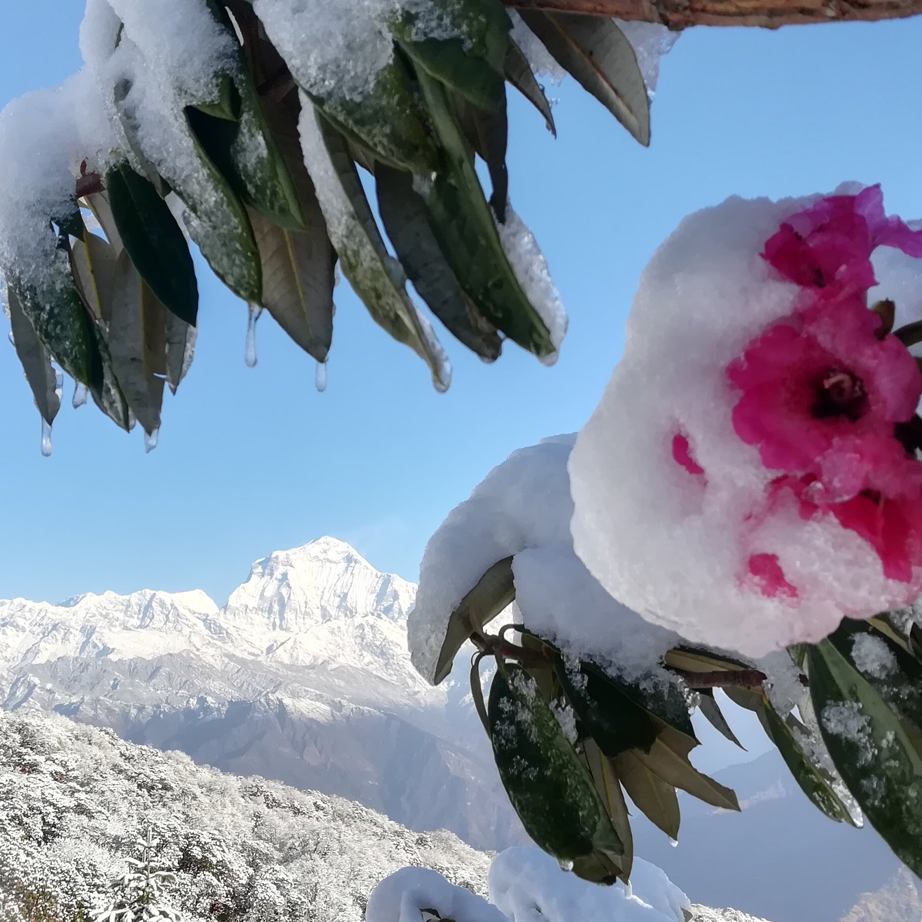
To pick up the pink rhododendron flower at x=825, y=393, how wide is it across? (in millimeters) Number only.

48

